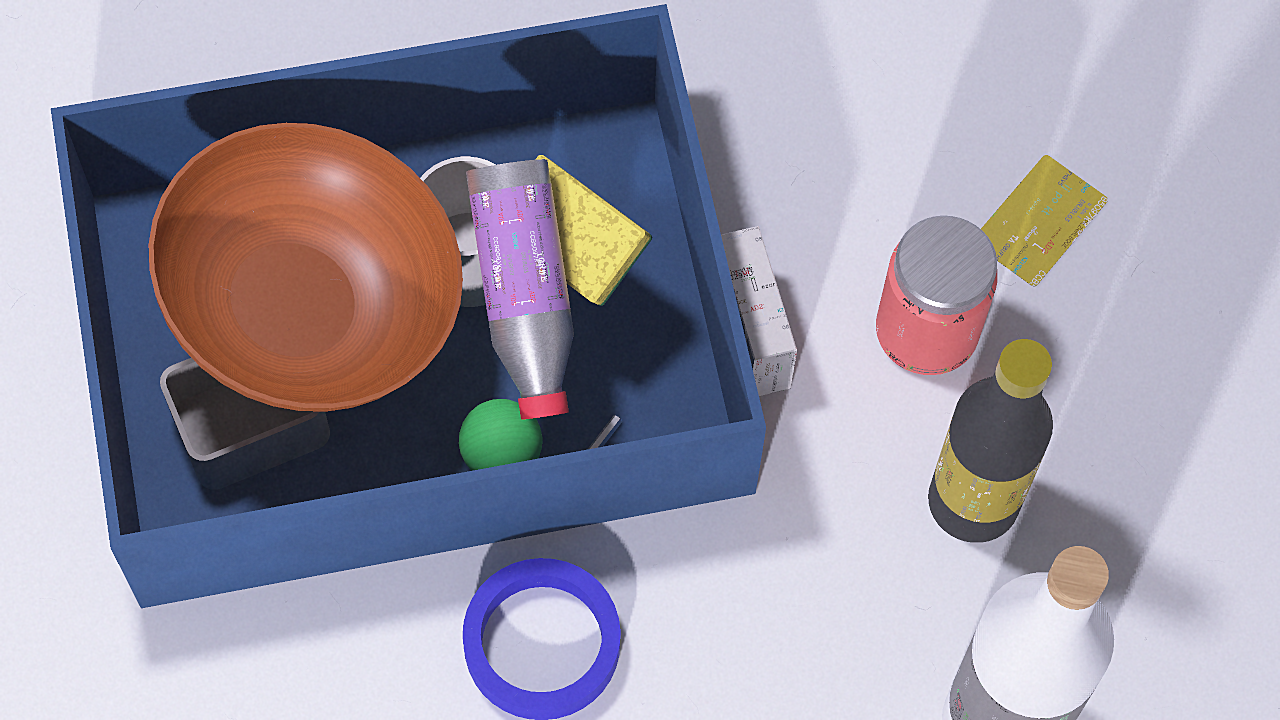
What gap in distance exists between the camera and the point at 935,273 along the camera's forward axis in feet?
5.67

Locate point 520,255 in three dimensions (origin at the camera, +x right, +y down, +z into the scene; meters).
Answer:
(-0.073, -0.064, 1.684)

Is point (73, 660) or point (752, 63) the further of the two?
point (752, 63)

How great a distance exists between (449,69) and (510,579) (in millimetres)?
336

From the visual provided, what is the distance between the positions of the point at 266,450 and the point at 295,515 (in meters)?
0.11

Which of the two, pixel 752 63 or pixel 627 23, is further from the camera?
pixel 752 63

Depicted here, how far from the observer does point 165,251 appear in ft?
5.59

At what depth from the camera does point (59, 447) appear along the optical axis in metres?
1.79

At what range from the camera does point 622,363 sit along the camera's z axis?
5.968 ft

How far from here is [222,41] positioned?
6.266 feet

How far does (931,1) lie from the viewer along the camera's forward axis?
193.1 cm

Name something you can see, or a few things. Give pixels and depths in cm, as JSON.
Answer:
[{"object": "bottle", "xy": [994, 447], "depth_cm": 163.9}, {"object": "box", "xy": [760, 310], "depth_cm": 176.5}]

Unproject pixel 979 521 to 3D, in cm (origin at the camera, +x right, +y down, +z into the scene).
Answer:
(21.4, 10.2, 174.0)

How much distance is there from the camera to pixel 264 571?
1.74 m

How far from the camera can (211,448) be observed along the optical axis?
1788mm

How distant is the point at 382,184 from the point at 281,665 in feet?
1.02

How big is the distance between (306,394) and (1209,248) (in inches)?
24.33
